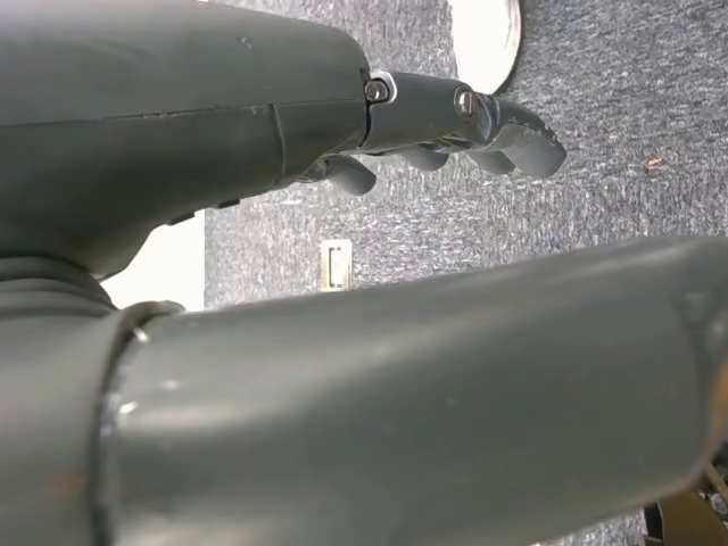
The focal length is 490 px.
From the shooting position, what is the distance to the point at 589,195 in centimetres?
50.8

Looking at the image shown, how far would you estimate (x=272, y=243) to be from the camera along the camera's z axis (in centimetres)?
108.7

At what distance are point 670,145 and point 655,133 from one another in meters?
0.019

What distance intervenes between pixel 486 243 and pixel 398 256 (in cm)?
17.3

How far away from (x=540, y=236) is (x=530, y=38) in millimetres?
230

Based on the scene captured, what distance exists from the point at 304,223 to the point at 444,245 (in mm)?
376

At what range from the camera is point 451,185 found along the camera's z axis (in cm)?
66.9

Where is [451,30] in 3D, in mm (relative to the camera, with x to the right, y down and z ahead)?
(116, -322, 645)

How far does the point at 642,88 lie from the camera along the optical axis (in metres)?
0.460

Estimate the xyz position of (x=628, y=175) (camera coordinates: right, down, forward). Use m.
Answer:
(0.267, -0.098, 0.474)

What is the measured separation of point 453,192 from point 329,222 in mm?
306

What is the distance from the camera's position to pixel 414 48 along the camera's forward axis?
27.60 inches

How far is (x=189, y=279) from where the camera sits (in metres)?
1.403

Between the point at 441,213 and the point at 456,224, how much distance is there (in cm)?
3.2

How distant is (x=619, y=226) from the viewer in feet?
1.585

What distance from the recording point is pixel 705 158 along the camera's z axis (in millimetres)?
417

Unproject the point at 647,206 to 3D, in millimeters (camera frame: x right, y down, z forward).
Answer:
(279, -66, 459)

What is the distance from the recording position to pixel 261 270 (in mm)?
1130
